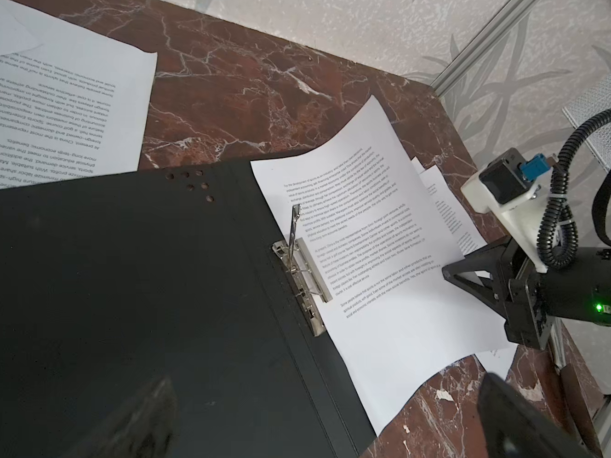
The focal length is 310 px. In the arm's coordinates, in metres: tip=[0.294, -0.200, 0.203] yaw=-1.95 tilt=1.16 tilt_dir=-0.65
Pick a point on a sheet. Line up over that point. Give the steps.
Sheet: at (37, 116)
Spot straight below the gripper: (189, 428)
Gap right in the picture ≈ -0.178 m
Gap up in the picture ≈ 0.211 m
Picture right, in the arm's axes = (cos(yaw), sin(yaw)) = (cos(-1.95), sin(-1.95)) = (-0.370, -0.929)
Picture up, in the arm's axes = (-sin(yaw), cos(yaw)) = (0.929, -0.370)
Move = gap right * picture right + gap up * picture up = -0.178 * (-0.370, -0.929) + 0.211 * (0.929, -0.370) = (0.262, 0.087) m
New position = tip + move = (0.294, -0.200) + (0.262, 0.087) = (0.556, -0.113) m
Distance to move = sqrt(0.262^2 + 0.087^2) = 0.276 m
Already lined up (within 0.02 m)? 0.276 >= 0.02, so no
